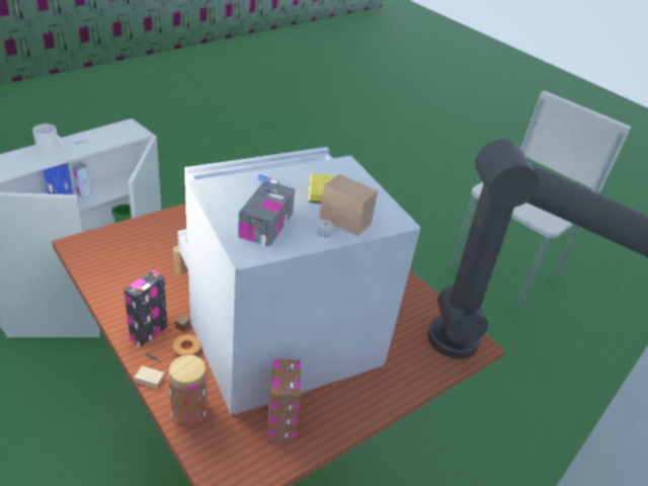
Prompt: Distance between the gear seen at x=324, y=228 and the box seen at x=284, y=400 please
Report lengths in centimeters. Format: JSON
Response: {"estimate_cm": 37}

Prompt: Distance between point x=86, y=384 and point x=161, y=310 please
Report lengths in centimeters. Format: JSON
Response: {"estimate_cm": 91}

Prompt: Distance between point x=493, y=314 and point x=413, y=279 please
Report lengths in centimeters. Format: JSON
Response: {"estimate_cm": 108}

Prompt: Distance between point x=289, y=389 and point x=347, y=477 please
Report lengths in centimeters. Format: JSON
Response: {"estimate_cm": 94}

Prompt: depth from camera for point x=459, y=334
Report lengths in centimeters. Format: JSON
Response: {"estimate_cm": 157}

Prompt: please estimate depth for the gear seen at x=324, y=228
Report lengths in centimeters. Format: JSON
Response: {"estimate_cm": 122}

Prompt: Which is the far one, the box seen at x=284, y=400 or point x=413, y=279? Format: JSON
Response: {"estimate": "point x=413, y=279"}

